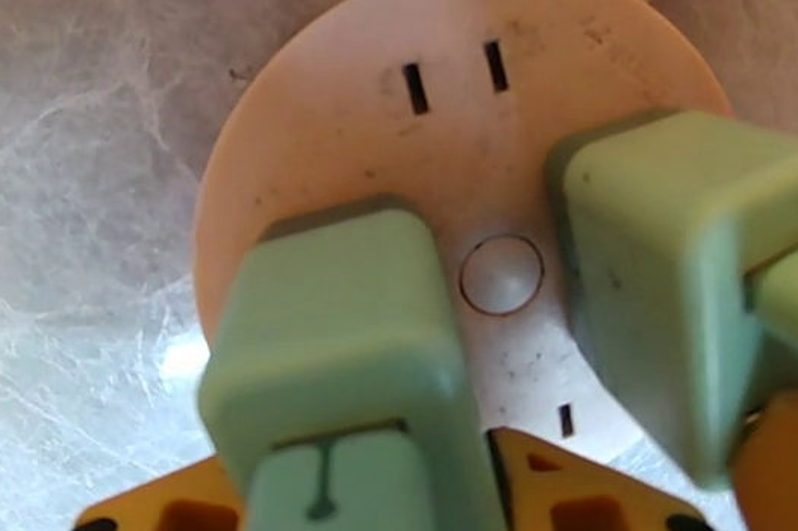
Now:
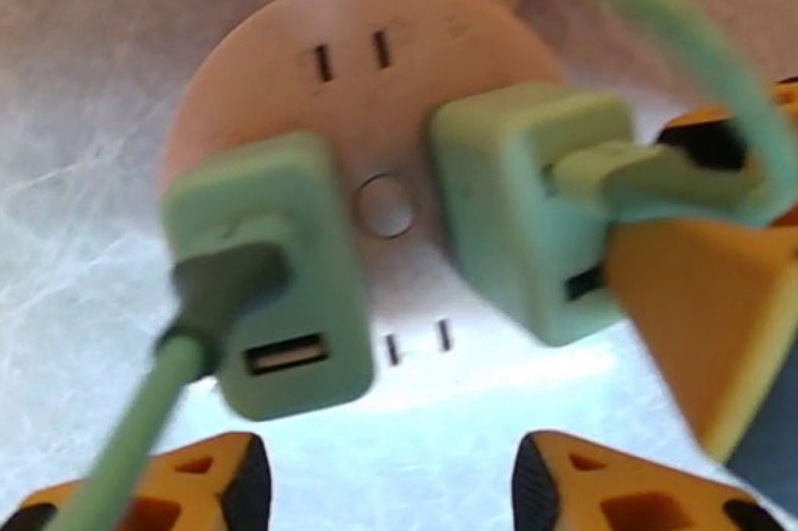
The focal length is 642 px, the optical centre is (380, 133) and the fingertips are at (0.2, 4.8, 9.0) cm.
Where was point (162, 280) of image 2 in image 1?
[39, 359]
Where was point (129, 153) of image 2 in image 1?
out of view
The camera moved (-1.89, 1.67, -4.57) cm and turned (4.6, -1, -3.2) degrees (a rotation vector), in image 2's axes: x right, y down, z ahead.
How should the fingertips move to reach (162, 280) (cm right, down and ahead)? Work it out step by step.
Match in image 1: (39, 359)
Lens distortion: too large to triangulate
Depth by eye ≈ 16.8 cm
Right of the camera ≈ -6.1 cm
Down from the camera ≈ 4.1 cm
From the fingertips = (right, down, depth) - fingertips = (-6.1, 4.1, 16.8) - (0.2, 4.8, 9.0) = (-6.3, -0.7, 7.8) cm
Between the fingers? no
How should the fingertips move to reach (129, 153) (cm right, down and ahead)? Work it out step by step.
Match in image 1: out of view, so can't triangulate
Depth by eye ≈ 16.5 cm
Right of the camera ≈ -6.9 cm
Down from the camera ≈ 0.5 cm
From the fingertips = (right, down, depth) - fingertips = (-6.9, 0.5, 16.5) - (0.2, 4.8, 9.0) = (-7.1, -4.3, 7.5) cm
Between the fingers? no
